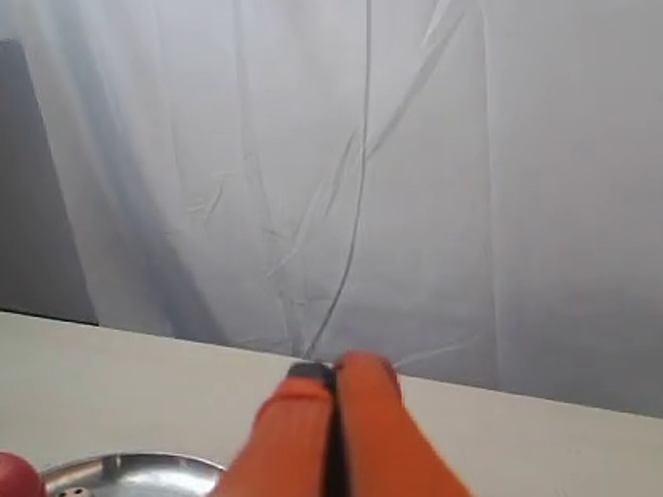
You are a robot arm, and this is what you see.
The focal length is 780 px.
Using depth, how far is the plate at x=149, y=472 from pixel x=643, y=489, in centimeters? 39.1 centimeters
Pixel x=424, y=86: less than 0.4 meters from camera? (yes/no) no
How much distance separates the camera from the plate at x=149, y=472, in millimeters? 664 millimeters
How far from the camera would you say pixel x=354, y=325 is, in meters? 0.998 meters
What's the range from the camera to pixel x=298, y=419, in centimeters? 9.7 centimeters
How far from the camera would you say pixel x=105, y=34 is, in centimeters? 102.0 centimeters
